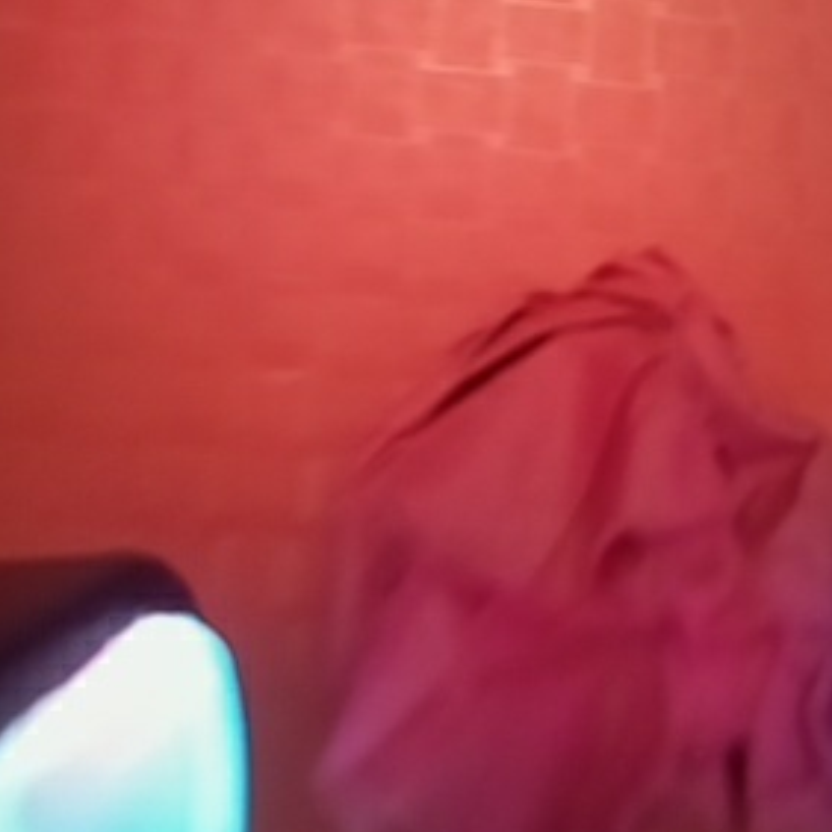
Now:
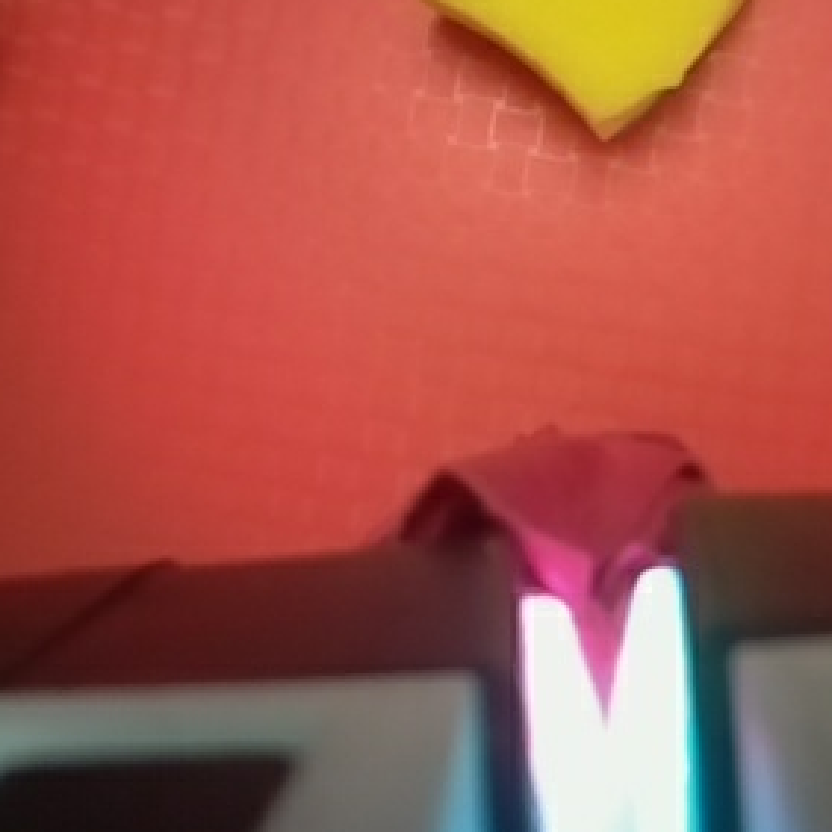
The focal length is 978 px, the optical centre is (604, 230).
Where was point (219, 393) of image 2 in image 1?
[283, 66]
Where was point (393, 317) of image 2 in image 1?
out of view
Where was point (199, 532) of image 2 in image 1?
[258, 330]
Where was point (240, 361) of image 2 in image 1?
[320, 4]
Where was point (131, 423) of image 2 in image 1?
[109, 134]
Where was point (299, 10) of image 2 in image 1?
out of view
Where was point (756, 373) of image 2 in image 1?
out of view
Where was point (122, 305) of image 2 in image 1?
out of view
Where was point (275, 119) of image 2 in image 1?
out of view
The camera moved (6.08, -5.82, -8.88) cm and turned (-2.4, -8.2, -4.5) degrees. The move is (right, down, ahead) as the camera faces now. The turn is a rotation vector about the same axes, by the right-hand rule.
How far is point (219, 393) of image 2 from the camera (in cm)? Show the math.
Same point in image 1: (283, 66)
Lens distortion: small
Corrected for the turn = (283, 66) rotated by (2.4, 8.2, 4.5) degrees = (445, 11)
Parallax in y = 11 - 393 = -382 px
Pixels from centre = 11 - 230 = -219 px
Depth = (focal length * move down - pixels from centre * move ahead) / parallax = (978 * (-5.82) - (-219) * (-8.88)) / (-382) = (-5691.96 - 1944.72) / (-382) = -7636.68 / (-382) = 20.0 cm
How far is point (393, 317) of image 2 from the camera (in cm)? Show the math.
Same point in image 1: out of view, so can't triangulate
Depth ≈ 19.8 cm
